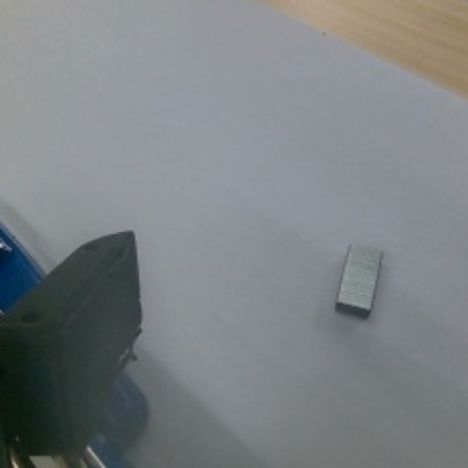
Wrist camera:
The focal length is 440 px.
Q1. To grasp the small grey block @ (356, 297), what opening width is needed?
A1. 0.011 m

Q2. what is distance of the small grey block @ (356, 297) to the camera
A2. 0.156 m

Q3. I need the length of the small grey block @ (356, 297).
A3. 0.025 m

